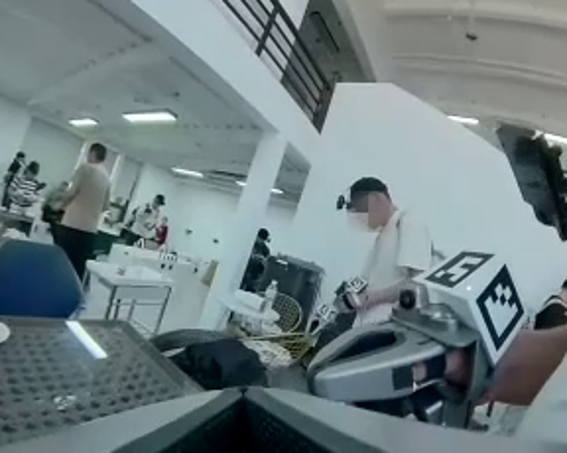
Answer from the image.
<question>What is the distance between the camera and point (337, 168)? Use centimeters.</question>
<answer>393.5</answer>
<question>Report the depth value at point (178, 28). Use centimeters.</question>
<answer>188.0</answer>
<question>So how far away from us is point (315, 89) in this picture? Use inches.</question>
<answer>172.2</answer>
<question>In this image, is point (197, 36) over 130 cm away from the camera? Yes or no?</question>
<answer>yes</answer>
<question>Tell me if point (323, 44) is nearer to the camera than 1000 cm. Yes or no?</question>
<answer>yes</answer>
